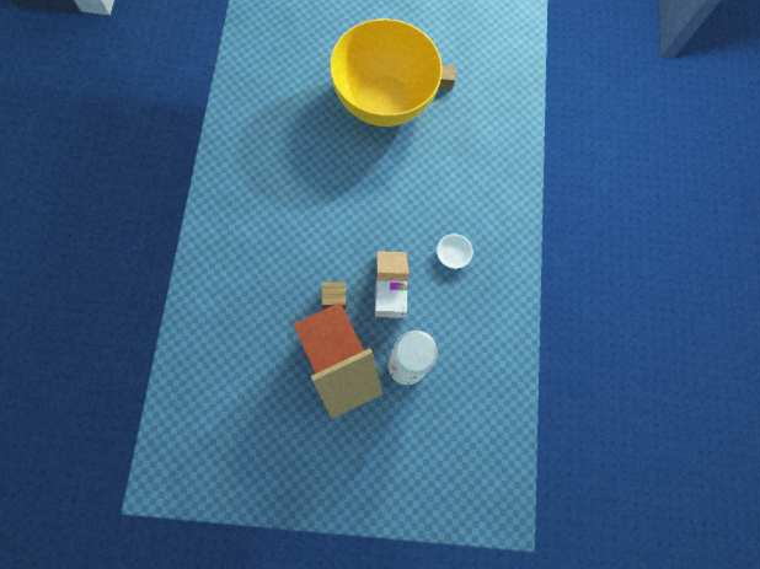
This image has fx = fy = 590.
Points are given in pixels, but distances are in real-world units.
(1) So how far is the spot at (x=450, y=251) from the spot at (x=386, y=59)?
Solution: 329 mm.
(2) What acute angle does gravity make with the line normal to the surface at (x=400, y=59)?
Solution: 52 deg.
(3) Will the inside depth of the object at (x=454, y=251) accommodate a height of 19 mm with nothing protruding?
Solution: No.
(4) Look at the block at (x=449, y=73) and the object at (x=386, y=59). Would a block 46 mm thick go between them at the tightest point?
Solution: No.
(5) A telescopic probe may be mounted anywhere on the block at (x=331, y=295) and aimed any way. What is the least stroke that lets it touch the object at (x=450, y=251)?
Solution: 142 mm.
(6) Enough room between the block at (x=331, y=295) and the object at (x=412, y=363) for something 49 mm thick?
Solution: Yes.
